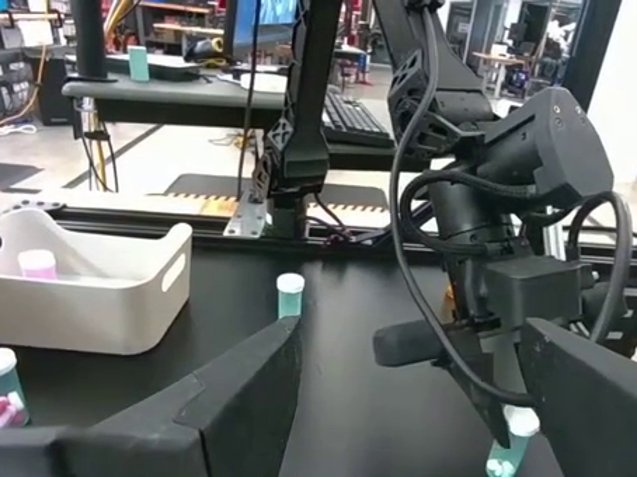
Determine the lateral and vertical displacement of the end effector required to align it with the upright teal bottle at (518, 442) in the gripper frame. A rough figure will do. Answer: It needs 0.09 metres right and 0.18 metres down.
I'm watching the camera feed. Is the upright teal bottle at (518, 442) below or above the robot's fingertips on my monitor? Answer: The upright teal bottle at (518, 442) appears below the robot's fingertips in the picture.
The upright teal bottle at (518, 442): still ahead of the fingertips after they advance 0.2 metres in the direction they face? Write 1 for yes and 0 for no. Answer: 0
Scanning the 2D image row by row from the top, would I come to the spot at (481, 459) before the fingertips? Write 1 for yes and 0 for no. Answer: 0.
